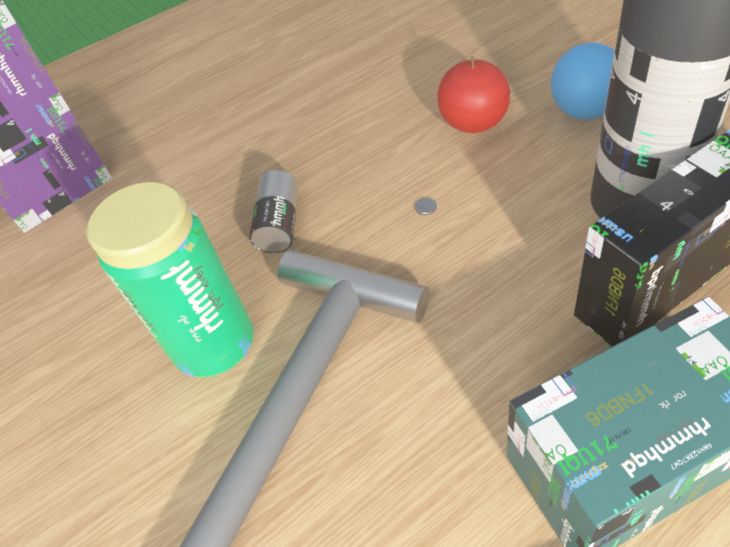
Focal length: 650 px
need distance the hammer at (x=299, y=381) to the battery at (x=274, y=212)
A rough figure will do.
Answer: 148mm
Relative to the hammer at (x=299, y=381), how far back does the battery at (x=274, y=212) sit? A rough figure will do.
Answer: Just about 87mm.
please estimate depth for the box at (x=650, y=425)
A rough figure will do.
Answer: About 313mm from the camera.
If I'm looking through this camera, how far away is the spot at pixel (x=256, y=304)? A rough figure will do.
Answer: Roughly 494mm from the viewpoint.
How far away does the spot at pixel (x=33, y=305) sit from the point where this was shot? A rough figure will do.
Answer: The camera is 527mm from the spot at pixel (x=33, y=305).
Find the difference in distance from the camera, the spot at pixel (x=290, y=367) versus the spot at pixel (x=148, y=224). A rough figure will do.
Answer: Looks like 60mm.
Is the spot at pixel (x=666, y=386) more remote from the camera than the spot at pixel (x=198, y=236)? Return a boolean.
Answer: false
